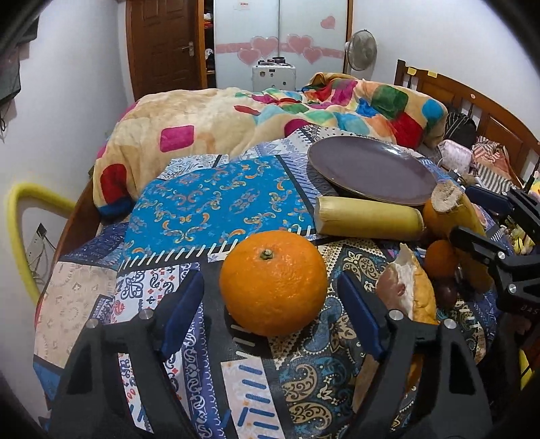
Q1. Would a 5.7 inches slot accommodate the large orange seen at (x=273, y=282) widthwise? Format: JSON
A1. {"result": true}

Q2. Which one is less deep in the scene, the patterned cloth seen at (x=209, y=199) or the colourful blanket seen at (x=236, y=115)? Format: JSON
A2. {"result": "patterned cloth"}

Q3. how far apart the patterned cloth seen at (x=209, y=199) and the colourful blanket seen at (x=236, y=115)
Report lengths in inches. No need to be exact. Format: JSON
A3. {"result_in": 15}

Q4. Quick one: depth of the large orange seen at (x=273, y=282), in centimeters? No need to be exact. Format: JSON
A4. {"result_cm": 10}

